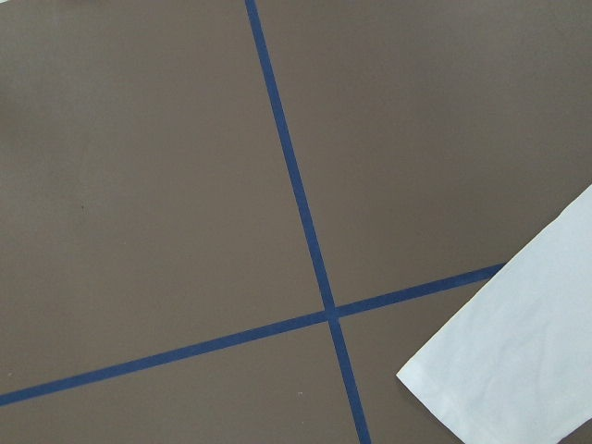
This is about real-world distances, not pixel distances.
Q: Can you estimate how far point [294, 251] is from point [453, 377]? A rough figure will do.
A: 180 mm
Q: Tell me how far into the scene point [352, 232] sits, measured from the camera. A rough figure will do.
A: 401 mm
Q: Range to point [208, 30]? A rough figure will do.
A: 434 mm
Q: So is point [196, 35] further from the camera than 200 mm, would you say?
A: yes
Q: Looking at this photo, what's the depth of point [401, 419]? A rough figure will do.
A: 379 mm
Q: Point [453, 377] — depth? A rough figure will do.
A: 379 mm
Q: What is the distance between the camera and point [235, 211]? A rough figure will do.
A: 411 mm
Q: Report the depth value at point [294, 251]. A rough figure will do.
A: 402 mm
